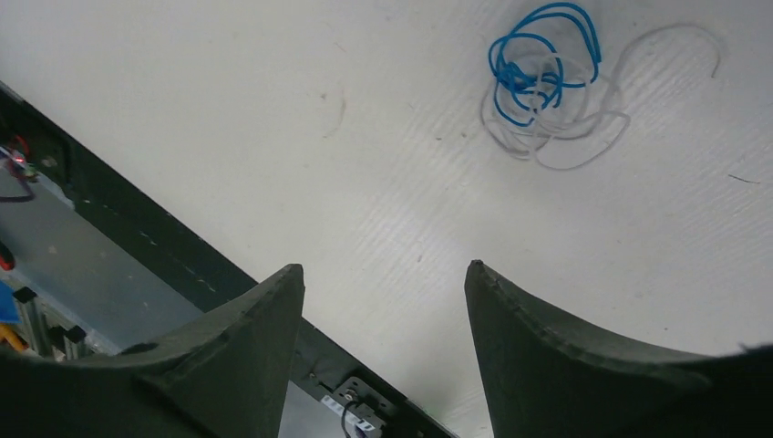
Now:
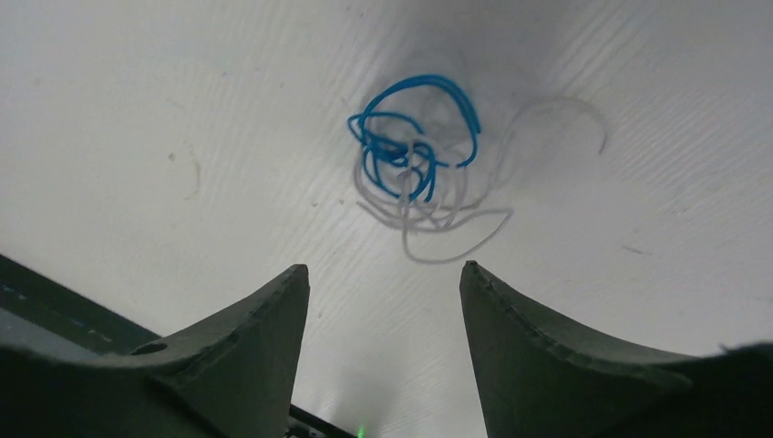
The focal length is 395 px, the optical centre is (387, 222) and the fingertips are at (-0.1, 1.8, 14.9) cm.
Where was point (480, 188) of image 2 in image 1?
[599, 105]
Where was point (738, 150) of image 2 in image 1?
out of view
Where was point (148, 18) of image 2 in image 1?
out of view
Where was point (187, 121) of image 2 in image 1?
[345, 63]
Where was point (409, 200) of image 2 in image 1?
[530, 124]
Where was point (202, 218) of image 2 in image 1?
[334, 156]
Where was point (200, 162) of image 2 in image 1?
[346, 101]
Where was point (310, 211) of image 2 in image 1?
[433, 145]
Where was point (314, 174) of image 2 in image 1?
[445, 109]
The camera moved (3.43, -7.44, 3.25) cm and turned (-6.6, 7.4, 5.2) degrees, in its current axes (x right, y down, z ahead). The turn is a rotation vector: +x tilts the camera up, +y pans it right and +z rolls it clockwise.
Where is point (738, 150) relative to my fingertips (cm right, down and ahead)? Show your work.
Match in image 1: out of view, so can't triangulate
Depth by eye: about 14.4 cm
Right of the camera: about 13.0 cm
Down from the camera: about -2.7 cm
Offset = (right, down, depth) - fingertips = (13.0, -2.7, 14.4) - (-0.1, 1.8, 14.9) = (13.1, -4.5, -0.5) cm
Would closing now pinch that exact spot? no
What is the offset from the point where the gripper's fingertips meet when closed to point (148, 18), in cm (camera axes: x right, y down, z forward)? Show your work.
Match in image 1: out of view, so can't triangulate
Depth by eye: about 17.0 cm
Right of the camera: about -10.4 cm
Down from the camera: about -8.9 cm
Offset = (right, down, depth) - fingertips = (-10.4, -8.9, 17.0) - (-0.1, 1.8, 14.9) = (-10.3, -10.7, 2.1) cm
Would closing now pinch that exact spot? no
